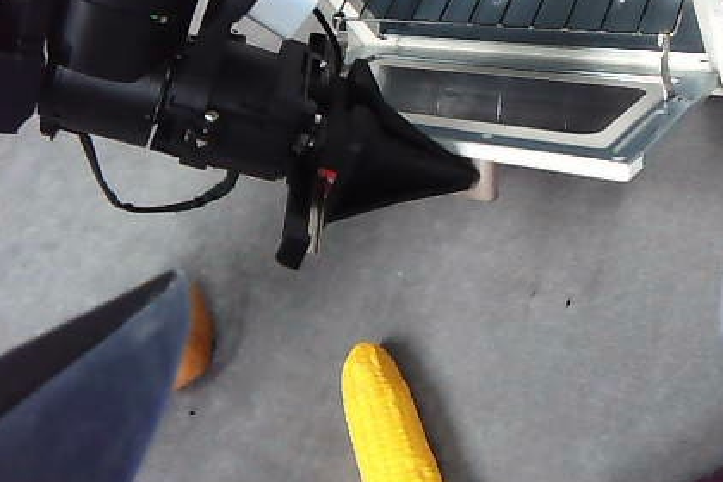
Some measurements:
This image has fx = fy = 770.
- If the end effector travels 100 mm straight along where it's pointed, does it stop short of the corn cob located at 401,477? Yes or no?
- Yes.
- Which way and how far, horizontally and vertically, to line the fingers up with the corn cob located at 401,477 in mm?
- Left 35 mm; down 256 mm.
